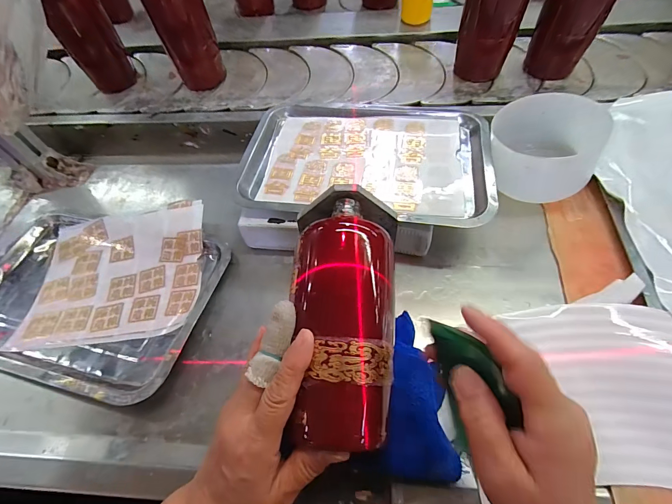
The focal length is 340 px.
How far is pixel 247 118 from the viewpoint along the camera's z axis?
1.750ft

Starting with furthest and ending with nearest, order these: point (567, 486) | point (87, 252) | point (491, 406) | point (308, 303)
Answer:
point (87, 252) → point (308, 303) → point (491, 406) → point (567, 486)

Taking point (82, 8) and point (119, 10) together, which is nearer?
point (82, 8)

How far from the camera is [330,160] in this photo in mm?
446

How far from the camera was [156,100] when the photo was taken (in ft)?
1.89

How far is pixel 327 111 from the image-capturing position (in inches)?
19.34

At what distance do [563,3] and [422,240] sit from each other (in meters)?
0.42

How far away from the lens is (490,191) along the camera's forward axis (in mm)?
379

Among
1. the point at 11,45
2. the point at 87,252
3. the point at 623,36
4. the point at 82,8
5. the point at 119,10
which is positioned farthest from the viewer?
the point at 119,10

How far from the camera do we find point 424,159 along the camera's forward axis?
1.421 feet

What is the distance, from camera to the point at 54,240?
0.46 meters

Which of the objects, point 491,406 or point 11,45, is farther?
point 11,45

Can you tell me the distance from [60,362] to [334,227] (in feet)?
1.06

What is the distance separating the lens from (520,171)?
0.42 metres

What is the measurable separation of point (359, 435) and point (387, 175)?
0.29 m

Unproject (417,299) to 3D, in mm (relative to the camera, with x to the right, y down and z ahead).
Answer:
(91, 52, 378)

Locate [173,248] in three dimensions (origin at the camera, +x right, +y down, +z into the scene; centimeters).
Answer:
(-20.4, -0.4, 42.9)

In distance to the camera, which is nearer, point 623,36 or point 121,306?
point 121,306

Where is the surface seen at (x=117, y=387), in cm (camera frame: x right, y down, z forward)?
(-21.1, 13.1, 32.8)

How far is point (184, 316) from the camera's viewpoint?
372mm

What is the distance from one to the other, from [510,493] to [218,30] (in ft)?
2.61

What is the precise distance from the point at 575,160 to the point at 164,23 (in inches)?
23.37

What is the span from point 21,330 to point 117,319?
0.10 meters
